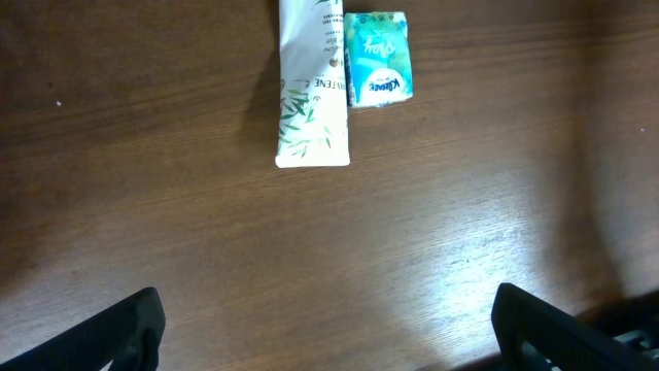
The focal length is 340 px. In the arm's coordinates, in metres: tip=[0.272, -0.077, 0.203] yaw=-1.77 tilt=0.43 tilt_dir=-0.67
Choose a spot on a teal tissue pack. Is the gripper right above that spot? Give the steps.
Teal tissue pack: pixel (378, 67)
Going straight down, the gripper lands at: (281, 205)
Gap right in the image ≈ 0.080 m
Gap up in the image ≈ 0.119 m
Image right, in the arm's axes = (cos(yaw), sin(yaw)) = (cos(-1.77), sin(-1.77)) = (-0.198, -0.980)
Image up, in the arm's axes = (-sin(yaw), cos(yaw)) = (0.980, -0.198)
Move = gap right × image right + gap up × image up = 0.080 × (-0.198, -0.980) + 0.119 × (0.980, -0.198) = (0.101, -0.102) m
New position = tip + move = (0.272, -0.077) + (0.101, -0.102) = (0.373, -0.179) m
Distance to move = √(0.101² + (-0.102)²) = 0.144 m
Lined up (within 0.02 m)? 0.144 ≥ 0.02, so no
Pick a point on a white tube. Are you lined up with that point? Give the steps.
White tube: pixel (312, 102)
Going straight down, the gripper lands at: (281, 205)
Gap right in the image ≈ 0.021 m
Gap up in the image ≈ 0.086 m
Image right, in the arm's axes = (cos(yaw), sin(yaw)) = (cos(-1.77), sin(-1.77)) = (-0.198, -0.980)
Image up, in the arm's axes = (-sin(yaw), cos(yaw)) = (0.980, -0.198)
Move = gap right × image right + gap up × image up = 0.021 × (-0.198, -0.980) + 0.086 × (0.980, -0.198) = (0.080, -0.038) m
New position = tip + move = (0.272, -0.077) + (0.080, -0.038) = (0.352, -0.115) m
Distance to move = √(0.080² + (-0.038)²) = 0.089 m
Lined up (within 0.02 m)? 0.089 ≥ 0.02, so no
